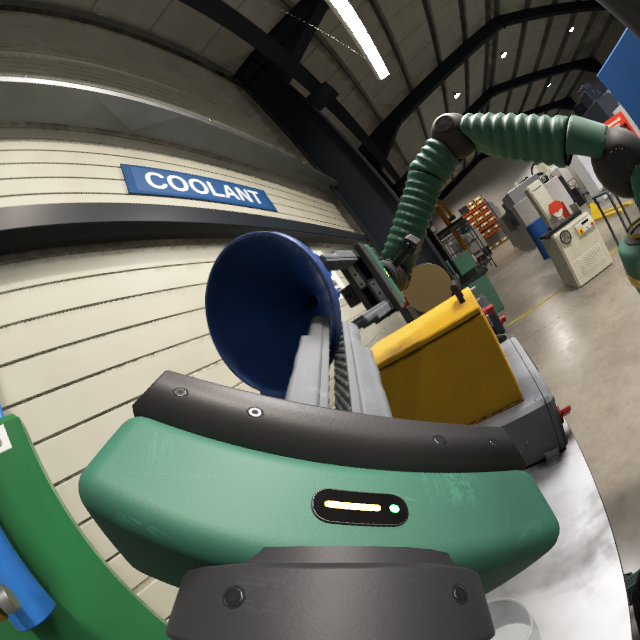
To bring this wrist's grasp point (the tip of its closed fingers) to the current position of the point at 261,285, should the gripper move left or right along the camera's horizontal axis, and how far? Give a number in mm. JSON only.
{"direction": "left", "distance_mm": 56}

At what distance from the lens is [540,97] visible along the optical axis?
31.625 ft

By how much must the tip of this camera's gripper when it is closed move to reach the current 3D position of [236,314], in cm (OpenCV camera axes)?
(-7.7, -1.5, 4.0)

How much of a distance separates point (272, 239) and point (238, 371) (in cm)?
10.5

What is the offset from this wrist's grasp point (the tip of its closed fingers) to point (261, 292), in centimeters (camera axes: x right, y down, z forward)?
(-5.7, -3.4, 4.5)

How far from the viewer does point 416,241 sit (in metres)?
0.40

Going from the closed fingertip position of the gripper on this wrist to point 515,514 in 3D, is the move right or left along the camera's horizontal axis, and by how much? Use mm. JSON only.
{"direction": "right", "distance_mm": 37}

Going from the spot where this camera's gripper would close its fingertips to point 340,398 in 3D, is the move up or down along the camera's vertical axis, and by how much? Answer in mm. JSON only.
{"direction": "down", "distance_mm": 24}

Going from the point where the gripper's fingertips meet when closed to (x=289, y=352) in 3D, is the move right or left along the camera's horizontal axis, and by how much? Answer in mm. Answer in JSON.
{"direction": "left", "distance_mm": 32}

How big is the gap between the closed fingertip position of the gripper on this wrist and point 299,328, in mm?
58

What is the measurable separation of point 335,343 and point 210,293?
0.11 m

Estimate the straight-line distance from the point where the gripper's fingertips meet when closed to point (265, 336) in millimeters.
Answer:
71

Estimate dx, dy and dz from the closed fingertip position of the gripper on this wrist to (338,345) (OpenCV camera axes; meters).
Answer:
(0.003, 0.005, -0.019)

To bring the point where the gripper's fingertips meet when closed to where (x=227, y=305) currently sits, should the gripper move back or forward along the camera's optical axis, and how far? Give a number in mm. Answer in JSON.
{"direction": "forward", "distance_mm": 35}

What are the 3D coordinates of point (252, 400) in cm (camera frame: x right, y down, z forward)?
(-1.8, 2.1, 7.0)

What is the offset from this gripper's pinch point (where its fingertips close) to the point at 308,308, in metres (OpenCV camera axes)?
(-0.018, -0.021, 0.067)

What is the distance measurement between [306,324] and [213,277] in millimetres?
87

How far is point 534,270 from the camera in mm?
4902

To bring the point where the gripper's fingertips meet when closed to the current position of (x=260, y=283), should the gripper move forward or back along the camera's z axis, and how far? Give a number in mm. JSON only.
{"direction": "forward", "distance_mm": 40}

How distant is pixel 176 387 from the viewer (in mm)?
67
